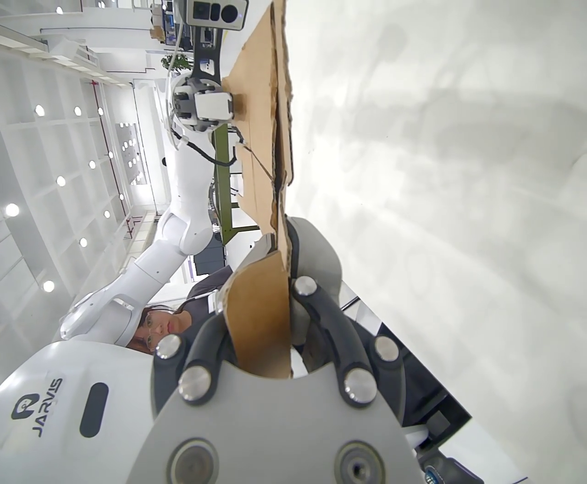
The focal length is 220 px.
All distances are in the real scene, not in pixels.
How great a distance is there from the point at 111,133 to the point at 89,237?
3.05 m

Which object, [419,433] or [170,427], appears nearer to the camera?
[170,427]

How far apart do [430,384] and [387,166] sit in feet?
2.17

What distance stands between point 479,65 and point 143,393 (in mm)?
579

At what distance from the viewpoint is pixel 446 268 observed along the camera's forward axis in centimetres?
26.0

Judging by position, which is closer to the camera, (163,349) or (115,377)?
(163,349)

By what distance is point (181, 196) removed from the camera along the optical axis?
0.40m

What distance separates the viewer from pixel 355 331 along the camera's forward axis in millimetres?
72

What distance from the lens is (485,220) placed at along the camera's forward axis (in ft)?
0.70

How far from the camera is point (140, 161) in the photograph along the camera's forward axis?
6.24m

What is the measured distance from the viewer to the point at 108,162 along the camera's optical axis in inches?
240.59

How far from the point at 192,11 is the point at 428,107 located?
278 mm

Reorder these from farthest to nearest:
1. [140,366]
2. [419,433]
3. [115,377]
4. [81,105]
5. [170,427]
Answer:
[81,105]
[419,433]
[140,366]
[115,377]
[170,427]

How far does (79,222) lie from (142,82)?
4.16 metres

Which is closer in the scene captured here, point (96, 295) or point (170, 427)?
point (170, 427)

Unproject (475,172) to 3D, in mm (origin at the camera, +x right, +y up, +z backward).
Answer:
(196, 60, -215)

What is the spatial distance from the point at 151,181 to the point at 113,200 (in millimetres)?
1341

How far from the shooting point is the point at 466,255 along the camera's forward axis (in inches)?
9.25

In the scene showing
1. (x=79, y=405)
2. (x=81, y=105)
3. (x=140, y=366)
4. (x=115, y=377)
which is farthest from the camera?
(x=81, y=105)

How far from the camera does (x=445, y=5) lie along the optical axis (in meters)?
0.21

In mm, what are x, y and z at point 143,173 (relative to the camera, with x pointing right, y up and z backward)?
(-4280, 1680, -6283)

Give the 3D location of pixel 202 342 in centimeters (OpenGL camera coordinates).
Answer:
(-2.7, -3.5, -6.7)

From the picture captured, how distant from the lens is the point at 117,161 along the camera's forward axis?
6134 mm
